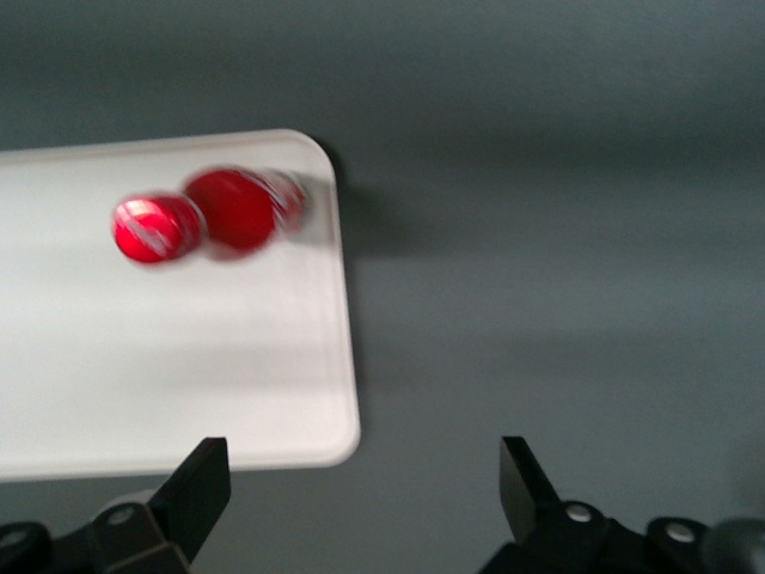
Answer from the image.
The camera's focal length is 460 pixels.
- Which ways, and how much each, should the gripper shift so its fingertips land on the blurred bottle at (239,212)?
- 5.8 centimetres left, 8.0 centimetres up, 6.4 centimetres forward
